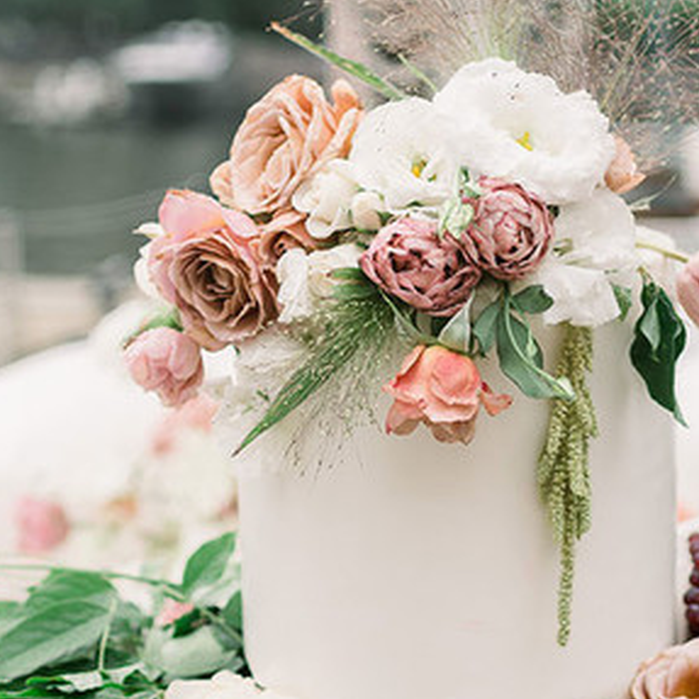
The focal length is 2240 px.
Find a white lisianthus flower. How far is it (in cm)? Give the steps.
Location: (527, 130)
Edges: (446, 86), (605, 171)
Apparent size = √((605 - 446)² + (171 - 86)²) = 180 px
Physical size ≈ 7.0 cm
Distance = focal length × physical size / apparent size = 2240 × 7.0 / 180 = 87.1 cm
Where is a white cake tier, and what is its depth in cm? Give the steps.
Location: (461, 568)
Edges: (247, 617), (670, 519)
Apparent size = √((670 - 247)² + (617 - 519)²) = 434 px
Physical size ≈ 17.6 cm
Distance = focal length × physical size / apparent size = 2240 × 17.6 / 434 = 90.8 cm
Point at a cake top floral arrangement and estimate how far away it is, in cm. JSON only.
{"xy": [427, 266], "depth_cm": 84.2}
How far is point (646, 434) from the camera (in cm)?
93.3
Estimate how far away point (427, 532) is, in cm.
88.9
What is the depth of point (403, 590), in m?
0.90
